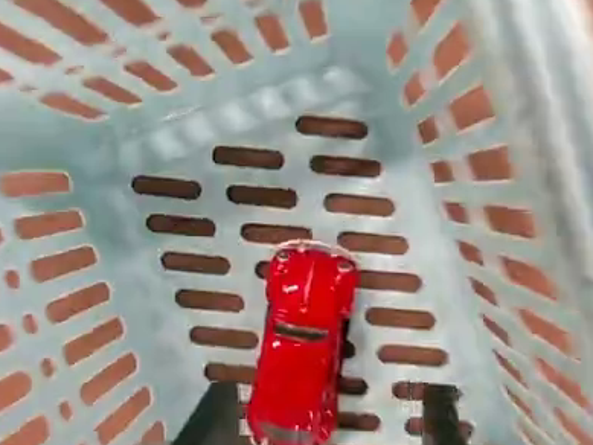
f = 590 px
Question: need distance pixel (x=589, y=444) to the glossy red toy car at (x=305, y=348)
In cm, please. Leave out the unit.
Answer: 13.2

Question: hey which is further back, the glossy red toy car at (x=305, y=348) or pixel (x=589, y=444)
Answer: glossy red toy car at (x=305, y=348)

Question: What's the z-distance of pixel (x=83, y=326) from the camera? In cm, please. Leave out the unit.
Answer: 28.2

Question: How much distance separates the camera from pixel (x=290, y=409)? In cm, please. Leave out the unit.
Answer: 28.1

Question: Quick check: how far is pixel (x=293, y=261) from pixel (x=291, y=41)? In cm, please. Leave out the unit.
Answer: 10.4

